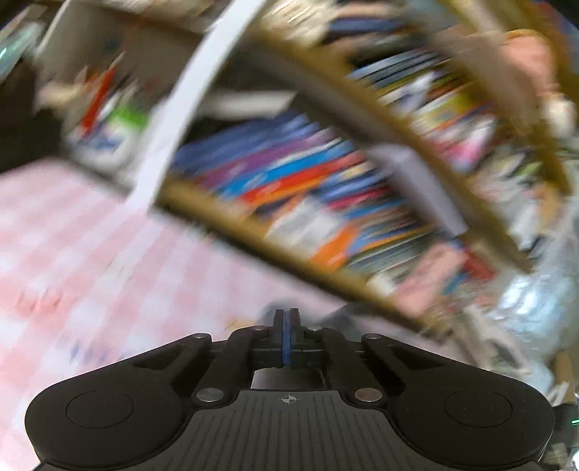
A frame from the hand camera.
Find the distance between the pink checked cover at column 72, row 254 and point column 348, row 130. [metres] Tell me briefly.
Close to 0.492 m.

Straight-line distance, point column 94, row 349 to point column 260, row 200, in metres? Tell me briefly.
Somewhere around 0.359 m.

Which is closer to the camera if you compare the pink checked cover at column 72, row 254 and point column 265, row 55? Answer in a sentence.
The pink checked cover at column 72, row 254 sits closer.

Point column 94, row 349 and point column 348, row 130: how much farther off is the second one, in metres? Answer in a sentence.
Point column 348, row 130 sits 0.332 m further back.

Depth estimate for point column 160, row 180, please. [metres] Tell me briefly.
Roughly 0.348 m.

